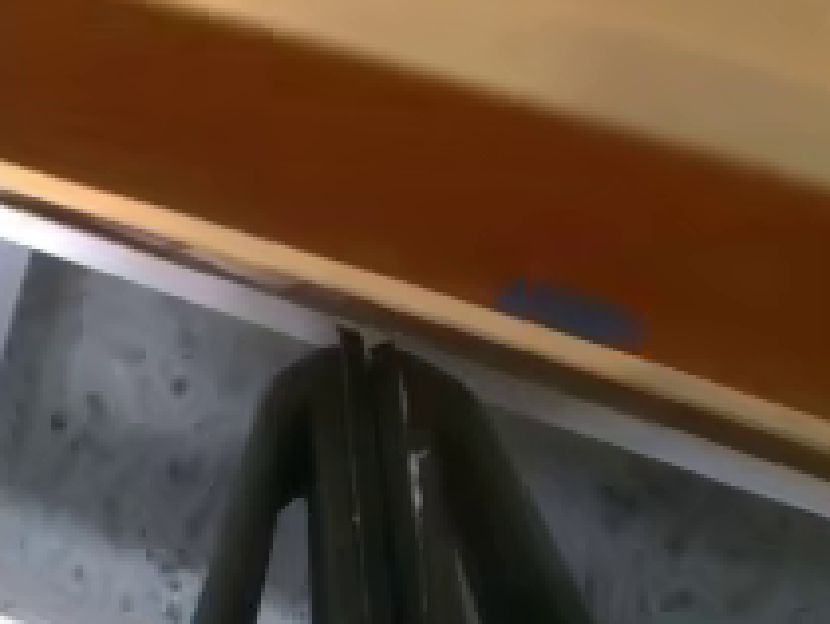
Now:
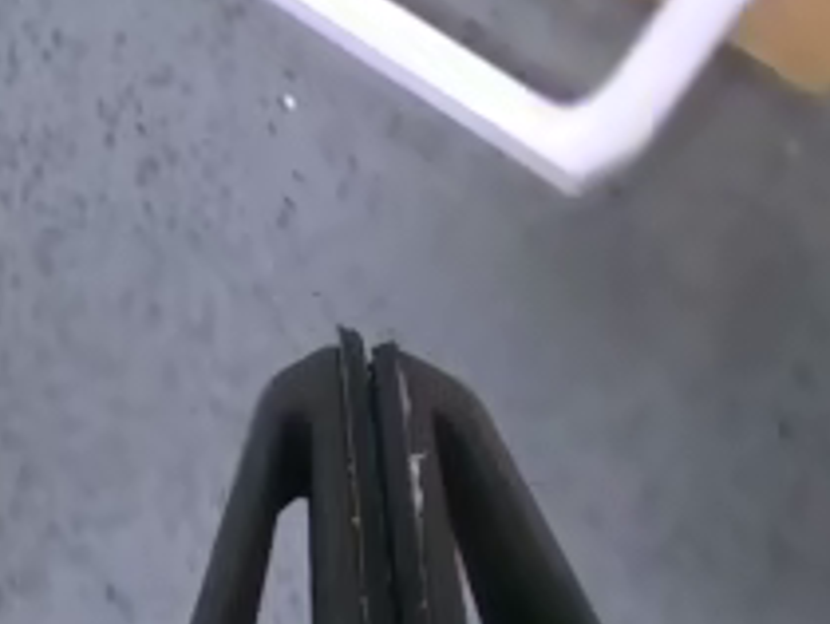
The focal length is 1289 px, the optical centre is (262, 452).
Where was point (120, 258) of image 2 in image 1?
out of view
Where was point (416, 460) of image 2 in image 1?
on the gripper
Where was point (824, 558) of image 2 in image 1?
out of view
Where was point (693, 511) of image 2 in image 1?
out of view
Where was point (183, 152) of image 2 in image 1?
out of view
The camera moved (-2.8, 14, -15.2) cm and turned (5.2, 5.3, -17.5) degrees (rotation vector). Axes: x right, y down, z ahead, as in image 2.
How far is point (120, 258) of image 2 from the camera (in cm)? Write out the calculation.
Match in image 1: out of view, so can't triangulate
Estimated depth ≈ 33.3 cm
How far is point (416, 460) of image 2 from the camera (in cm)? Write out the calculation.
Match in image 1: it moves with the camera, so can't triangulate
Estimated depth ≈ 10.5 cm
